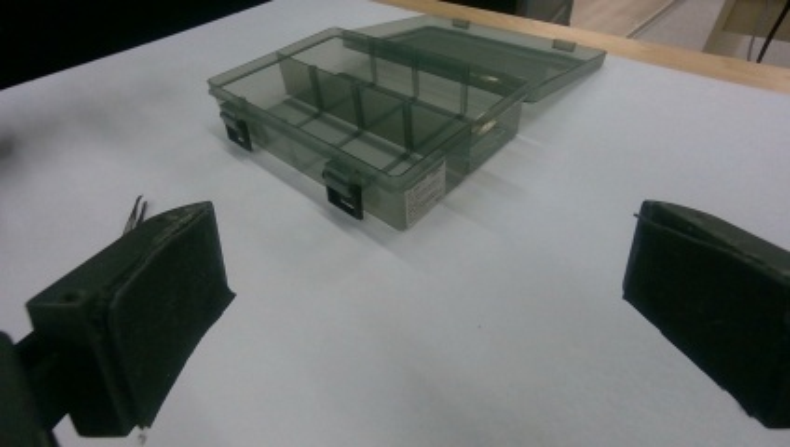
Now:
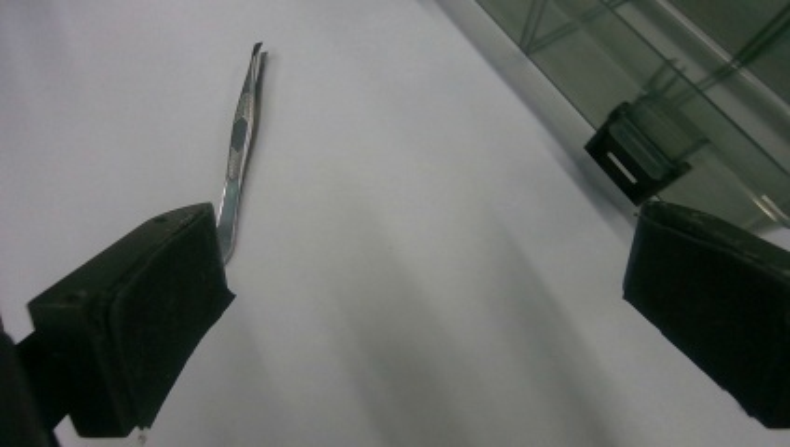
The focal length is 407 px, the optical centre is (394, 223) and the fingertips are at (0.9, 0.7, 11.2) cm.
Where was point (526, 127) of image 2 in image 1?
[302, 203]
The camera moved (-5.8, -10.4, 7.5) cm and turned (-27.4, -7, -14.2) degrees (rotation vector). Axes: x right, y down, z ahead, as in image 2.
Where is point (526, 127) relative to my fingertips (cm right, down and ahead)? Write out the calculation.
In image 1: (302, 203)
Lens distortion: small
Corrected for the turn = (302, 203) rotated by (27.4, 7, 14.2) degrees = (378, -30)
Parallax in y = -30 − 127 = -157 px
Pixels from centre = -30 − 223 = -253 px
Depth = (focal length × move down − pixels from centre × move ahead) / parallax = (407 × (-10.4) − (-253) × 7.5) / (-157) = (-4232.8 − (-1897.5)) / (-157) = -2335.3 / (-157) = 14.9 cm
Right of the camera = (x − centre x) × depth / focal length = (526 − 394) × 14.9 / 407 = 4.8 cm
Down from the camera = (y − centre y) × depth / focal length = (127 − 223) × 14.9 / 407 = -3.5 cm
Offset = (right, down, depth) − fingertips = (4.8, -3.5, 14.9) − (0.9, 0.7, 11.2) = (3.9, -4.2, 3.7) cm
Would closing now pinch that exact spot? no
